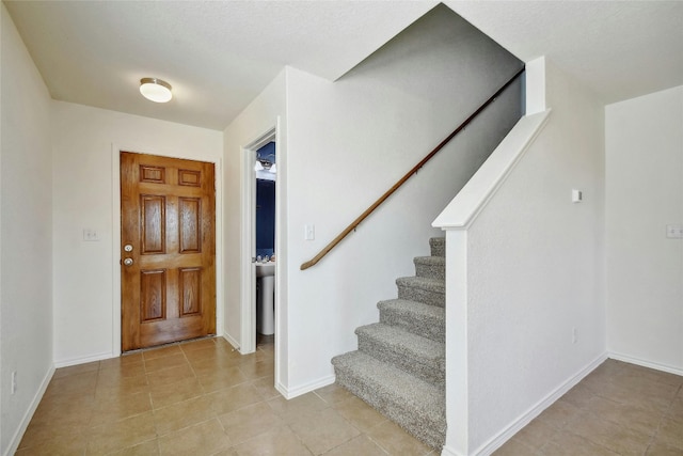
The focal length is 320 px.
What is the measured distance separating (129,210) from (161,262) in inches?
22.9

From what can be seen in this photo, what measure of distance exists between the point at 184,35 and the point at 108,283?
2352 mm

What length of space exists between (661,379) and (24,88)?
4.83 meters

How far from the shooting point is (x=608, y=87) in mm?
2475

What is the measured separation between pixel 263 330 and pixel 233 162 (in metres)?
1.87

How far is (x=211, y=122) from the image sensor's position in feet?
10.9

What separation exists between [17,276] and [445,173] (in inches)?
129

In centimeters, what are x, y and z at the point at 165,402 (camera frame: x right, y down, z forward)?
(-120, 119, 219)

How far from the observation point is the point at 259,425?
1912 millimetres

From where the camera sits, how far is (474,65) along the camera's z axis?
3395mm

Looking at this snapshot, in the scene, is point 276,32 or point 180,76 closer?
point 276,32

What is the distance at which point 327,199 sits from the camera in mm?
2373

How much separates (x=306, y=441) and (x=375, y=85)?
99.8 inches

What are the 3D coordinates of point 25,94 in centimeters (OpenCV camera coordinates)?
(-196, -83, 198)

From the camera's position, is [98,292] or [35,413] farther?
[98,292]

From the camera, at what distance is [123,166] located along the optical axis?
3.07 meters

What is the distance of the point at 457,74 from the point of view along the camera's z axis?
3219 mm

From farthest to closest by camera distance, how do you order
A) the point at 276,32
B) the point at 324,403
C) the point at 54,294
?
the point at 54,294
the point at 324,403
the point at 276,32

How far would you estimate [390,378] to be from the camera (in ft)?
6.73

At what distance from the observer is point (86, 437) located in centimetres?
183

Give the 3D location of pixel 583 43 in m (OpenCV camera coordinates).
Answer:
(1.40, -1.07, 1.86)

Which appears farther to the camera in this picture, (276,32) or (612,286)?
(612,286)

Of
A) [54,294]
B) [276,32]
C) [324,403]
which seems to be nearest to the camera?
[276,32]
